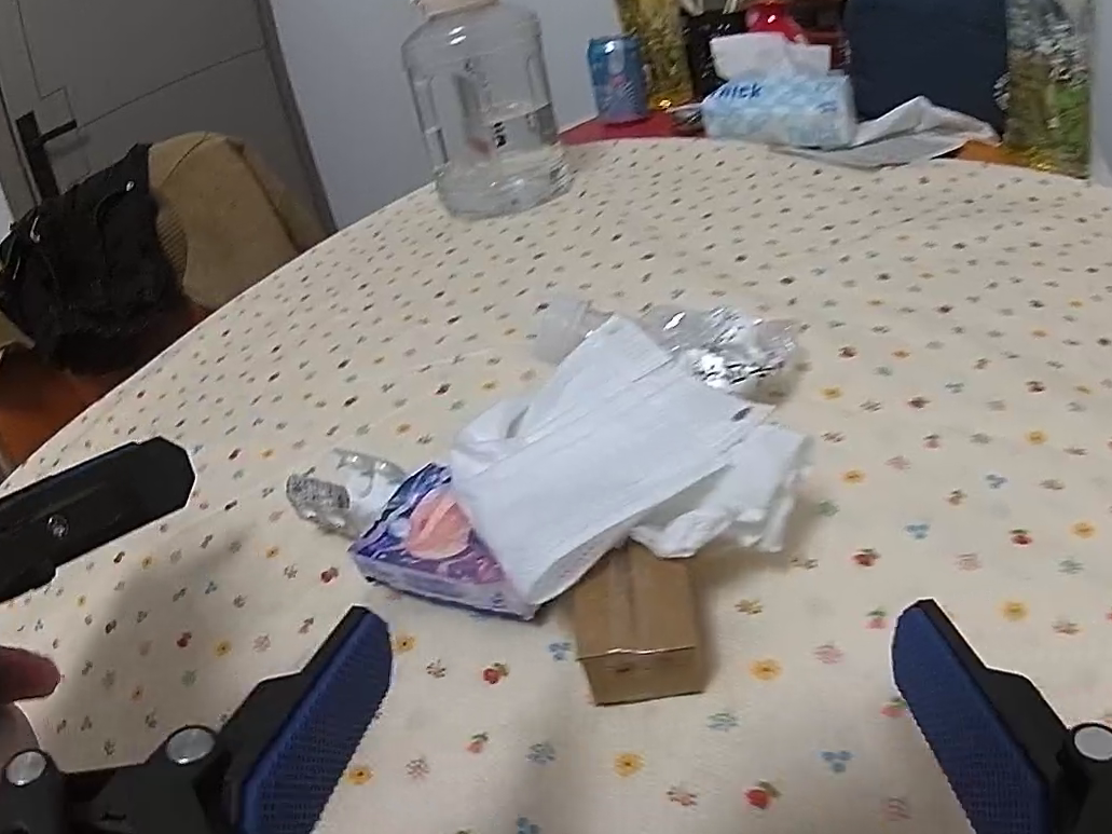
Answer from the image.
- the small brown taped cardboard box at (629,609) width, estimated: 32 mm
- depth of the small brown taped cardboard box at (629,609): 172 mm
